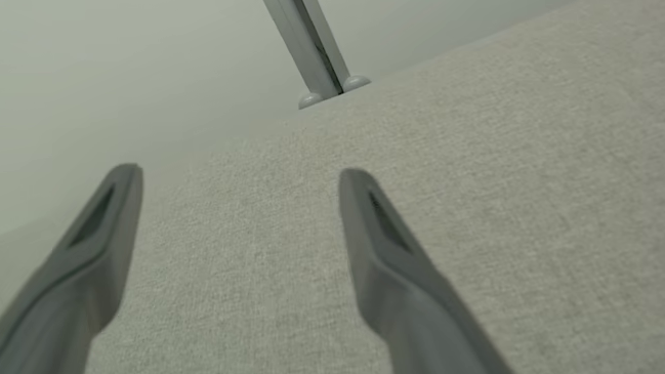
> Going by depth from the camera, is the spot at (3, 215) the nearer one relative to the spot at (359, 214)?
no
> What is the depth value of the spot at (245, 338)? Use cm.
24.8
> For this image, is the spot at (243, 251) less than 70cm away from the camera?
yes
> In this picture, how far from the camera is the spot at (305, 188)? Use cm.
32.9
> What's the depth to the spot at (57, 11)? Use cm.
64.8
